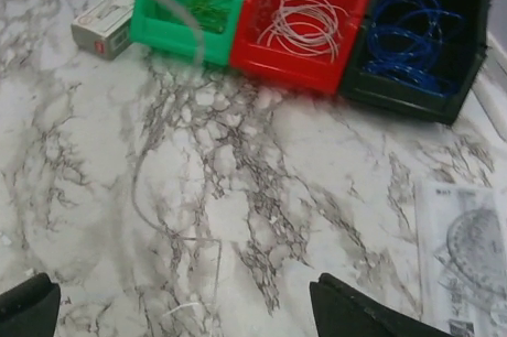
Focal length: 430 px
Could you estimate how far the small silver box seen at (99, 30) is from the fingertips of the gripper? Use a full sentence. Answer: The distance from the fingertips to the small silver box seen at (99, 30) is 443 millimetres.
